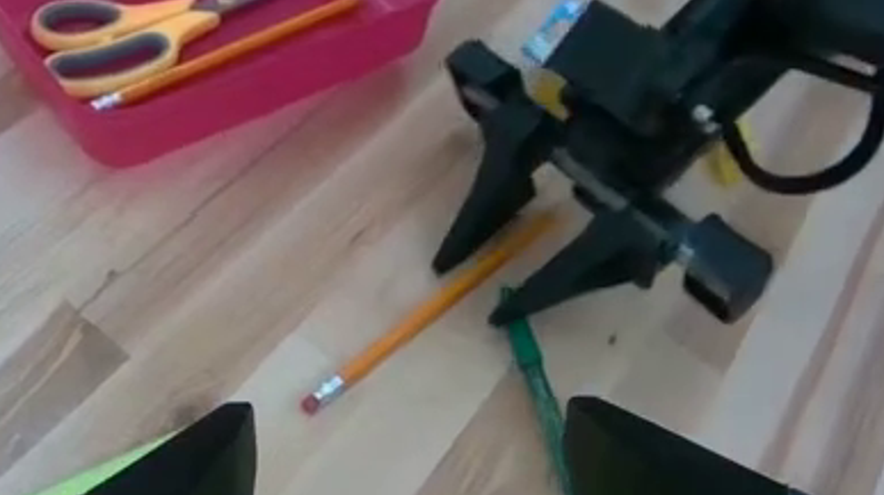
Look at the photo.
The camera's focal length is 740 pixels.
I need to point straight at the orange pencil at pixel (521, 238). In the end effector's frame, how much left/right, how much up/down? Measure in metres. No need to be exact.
Right 0.09 m, down 0.05 m.
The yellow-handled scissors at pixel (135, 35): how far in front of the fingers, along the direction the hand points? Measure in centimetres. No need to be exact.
Roughly 33 cm.
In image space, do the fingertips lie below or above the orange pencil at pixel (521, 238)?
Below.
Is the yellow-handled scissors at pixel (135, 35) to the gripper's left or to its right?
Left.
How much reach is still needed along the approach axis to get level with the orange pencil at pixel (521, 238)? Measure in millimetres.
Roughly 291 mm.
